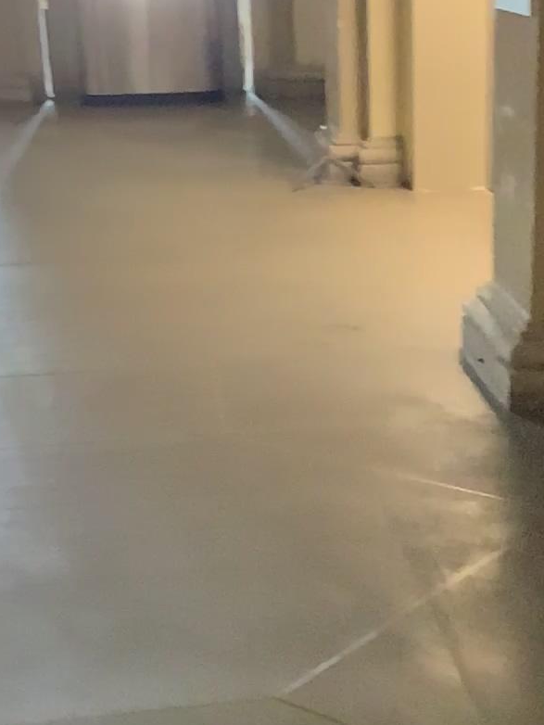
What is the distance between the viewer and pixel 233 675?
9.99ft

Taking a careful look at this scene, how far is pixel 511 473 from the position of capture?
13.2 ft

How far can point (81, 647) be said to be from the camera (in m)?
3.19

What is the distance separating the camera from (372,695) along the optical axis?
293 cm

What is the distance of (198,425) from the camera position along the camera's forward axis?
450 centimetres

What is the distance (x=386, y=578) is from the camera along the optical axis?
3.45 meters

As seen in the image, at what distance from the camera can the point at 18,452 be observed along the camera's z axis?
4.33 m

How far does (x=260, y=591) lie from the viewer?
11.2 feet
